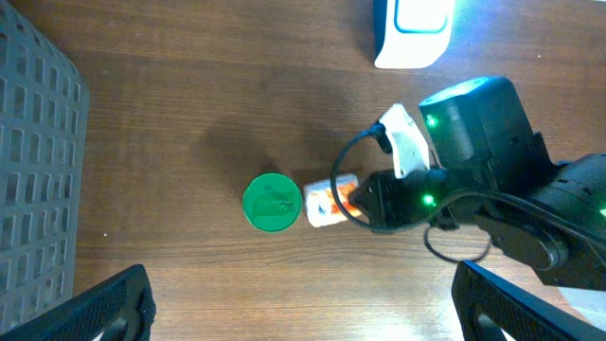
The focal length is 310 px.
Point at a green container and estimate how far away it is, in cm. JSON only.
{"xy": [272, 200], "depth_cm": 34.0}
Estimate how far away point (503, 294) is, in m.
0.07
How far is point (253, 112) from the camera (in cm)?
42.4
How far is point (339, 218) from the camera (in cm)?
41.7
